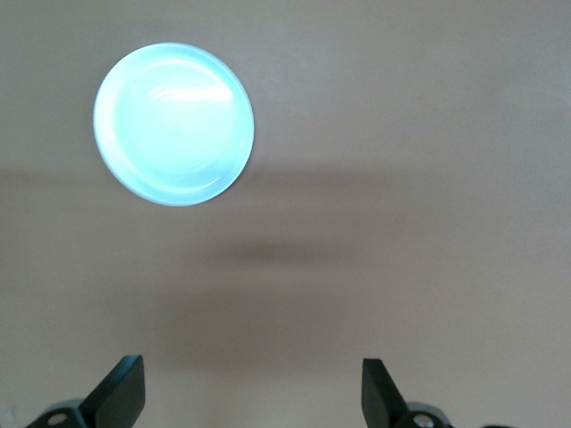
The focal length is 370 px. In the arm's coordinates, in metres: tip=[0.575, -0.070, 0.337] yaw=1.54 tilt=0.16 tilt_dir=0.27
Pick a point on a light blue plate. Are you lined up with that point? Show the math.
Light blue plate: pixel (173, 114)
Where the gripper would land: (258, 210)
Gap right in the picture ≈ -0.099 m
Gap up in the picture ≈ 0.122 m
Picture right, in the arm's axes = (cos(yaw), sin(yaw)) = (cos(1.54), sin(1.54)) = (0.031, 1.000)
Picture up, in the arm's axes = (-sin(yaw), cos(yaw)) = (-1.000, 0.031)
Move = gap right · picture right + gap up · picture up = -0.099 · (0.031, 1.000) + 0.122 · (-1.000, 0.031) = (-0.125, -0.095) m
Target = tip + move = (0.575, -0.070) + (-0.125, -0.095) = (0.450, -0.165) m
Distance to move = √((-0.125)² + (-0.095)²) = 0.157 m
Lined up (within 0.02 m)? 0.157 ≥ 0.02, so no
